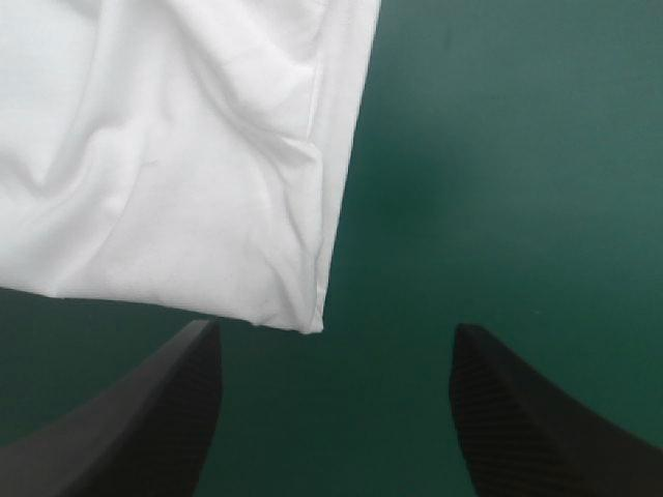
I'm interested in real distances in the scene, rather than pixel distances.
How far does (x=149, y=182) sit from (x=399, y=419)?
5.47 inches

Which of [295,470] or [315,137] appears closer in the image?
[315,137]

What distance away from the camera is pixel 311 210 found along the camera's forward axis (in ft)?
0.60

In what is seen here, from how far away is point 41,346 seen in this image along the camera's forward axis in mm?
210

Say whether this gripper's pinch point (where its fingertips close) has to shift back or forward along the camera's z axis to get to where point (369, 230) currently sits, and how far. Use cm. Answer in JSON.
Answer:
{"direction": "forward", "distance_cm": 7.0}

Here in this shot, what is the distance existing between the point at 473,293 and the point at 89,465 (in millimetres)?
160

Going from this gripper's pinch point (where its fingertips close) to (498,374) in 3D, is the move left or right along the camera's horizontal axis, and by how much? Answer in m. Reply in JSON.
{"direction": "right", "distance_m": 0.029}

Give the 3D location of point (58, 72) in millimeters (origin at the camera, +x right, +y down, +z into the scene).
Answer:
(-92, -51, 174)

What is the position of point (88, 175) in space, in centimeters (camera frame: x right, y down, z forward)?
(-8.5, -1.7, 18.1)

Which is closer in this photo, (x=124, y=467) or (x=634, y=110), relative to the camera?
(x=124, y=467)

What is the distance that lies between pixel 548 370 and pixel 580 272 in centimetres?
4.3

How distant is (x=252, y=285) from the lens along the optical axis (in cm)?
19.4

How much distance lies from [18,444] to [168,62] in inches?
5.21

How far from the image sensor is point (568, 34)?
0.17 m

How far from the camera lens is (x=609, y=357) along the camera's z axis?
20.4 cm

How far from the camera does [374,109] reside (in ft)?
0.59

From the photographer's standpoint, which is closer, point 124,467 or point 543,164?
point 124,467

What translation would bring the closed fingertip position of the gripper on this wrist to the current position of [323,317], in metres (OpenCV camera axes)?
(-0.004, 0.005, 0.082)

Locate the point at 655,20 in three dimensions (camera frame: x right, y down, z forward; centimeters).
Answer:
(10.5, -6.7, 16.7)

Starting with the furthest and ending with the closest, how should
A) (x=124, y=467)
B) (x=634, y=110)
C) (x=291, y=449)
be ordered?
(x=291, y=449)
(x=634, y=110)
(x=124, y=467)

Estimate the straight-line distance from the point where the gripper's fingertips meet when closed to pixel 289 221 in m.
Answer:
0.07

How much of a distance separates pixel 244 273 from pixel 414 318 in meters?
0.07

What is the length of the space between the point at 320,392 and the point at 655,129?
0.16 m

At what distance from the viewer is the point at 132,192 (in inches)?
7.20

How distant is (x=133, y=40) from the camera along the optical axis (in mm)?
170

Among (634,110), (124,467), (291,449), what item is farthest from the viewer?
(291,449)

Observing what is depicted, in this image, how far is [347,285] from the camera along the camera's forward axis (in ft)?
0.66
